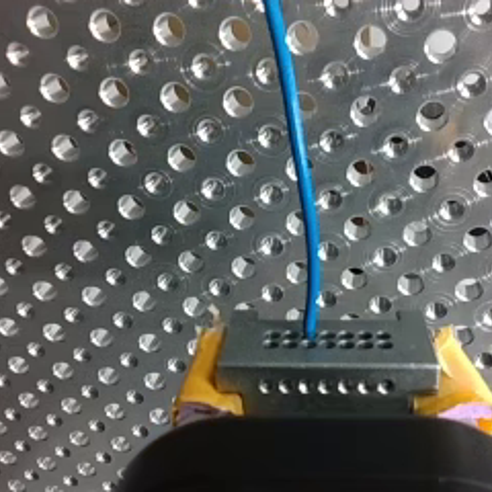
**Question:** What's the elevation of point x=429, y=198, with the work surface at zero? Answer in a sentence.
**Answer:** Relative to the work surface, the height of point x=429, y=198 is 0 mm.

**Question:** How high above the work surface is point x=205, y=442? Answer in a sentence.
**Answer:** Measured up from the work surface, point x=205, y=442 is at 131 mm.

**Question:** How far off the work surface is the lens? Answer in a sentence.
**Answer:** The camera is 186 mm above the work surface.

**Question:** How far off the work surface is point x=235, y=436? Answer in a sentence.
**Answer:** Point x=235, y=436 is 129 mm above the work surface.

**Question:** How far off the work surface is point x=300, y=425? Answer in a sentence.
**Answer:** Point x=300, y=425 is 126 mm above the work surface.

